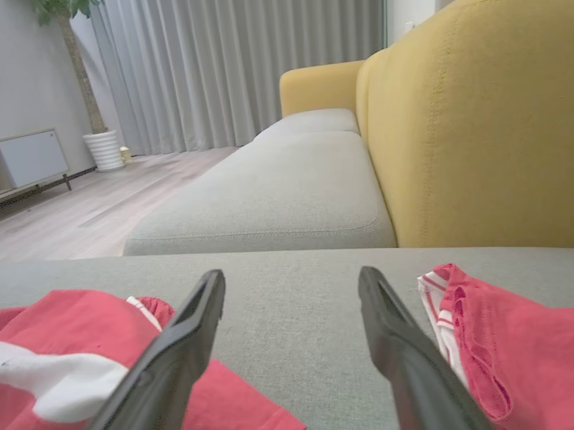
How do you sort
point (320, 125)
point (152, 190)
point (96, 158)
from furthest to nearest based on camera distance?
1. point (96, 158)
2. point (152, 190)
3. point (320, 125)

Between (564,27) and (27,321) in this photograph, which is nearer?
(27,321)

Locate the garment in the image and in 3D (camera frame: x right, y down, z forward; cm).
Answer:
(58, 321), at (-15.5, 7.1, 21.5)

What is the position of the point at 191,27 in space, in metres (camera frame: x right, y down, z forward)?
(-0.968, -1.901, 3.576)

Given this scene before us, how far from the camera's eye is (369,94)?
1.43 m

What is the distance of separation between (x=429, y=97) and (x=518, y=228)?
0.764ft

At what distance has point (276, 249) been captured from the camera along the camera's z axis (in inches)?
24.06

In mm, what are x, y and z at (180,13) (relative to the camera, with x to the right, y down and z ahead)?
(-1073, -2024, 3544)

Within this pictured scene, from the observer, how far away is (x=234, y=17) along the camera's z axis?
3.51 meters

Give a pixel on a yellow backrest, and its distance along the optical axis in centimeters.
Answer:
(496, 118), 44.4 centimeters

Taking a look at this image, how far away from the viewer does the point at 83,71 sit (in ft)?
10.86

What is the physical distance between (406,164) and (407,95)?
0.11 meters

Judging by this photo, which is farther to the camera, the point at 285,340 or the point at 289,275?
the point at 289,275

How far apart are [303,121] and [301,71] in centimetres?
88.1

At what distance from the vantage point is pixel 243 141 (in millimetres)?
3915

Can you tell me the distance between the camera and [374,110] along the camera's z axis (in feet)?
3.74

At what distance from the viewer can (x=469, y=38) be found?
0.44 metres

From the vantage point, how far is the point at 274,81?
3671mm

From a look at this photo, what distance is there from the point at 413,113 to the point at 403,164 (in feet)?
0.30
